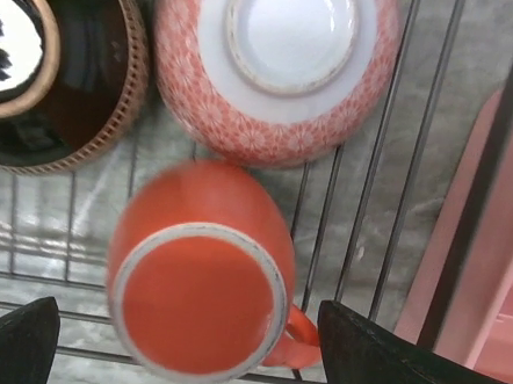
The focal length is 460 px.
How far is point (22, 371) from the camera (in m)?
0.121
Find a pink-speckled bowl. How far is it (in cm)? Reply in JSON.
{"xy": [274, 64], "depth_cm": 17.1}
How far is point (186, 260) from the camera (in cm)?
14.4
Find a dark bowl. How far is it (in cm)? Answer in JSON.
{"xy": [23, 69], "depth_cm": 16.6}
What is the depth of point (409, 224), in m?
0.273
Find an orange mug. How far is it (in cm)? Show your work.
Location: (201, 258)
Edge pixels: (108, 303), (293, 251)
Span in pixels = sqrt((293 - 108)^2 + (303 - 251)^2) = 192 px
True span: about 6.5 cm
Distance from the camera = focal length * true span / span in pixels = 460 * 6.5 / 192 = 15.6 cm
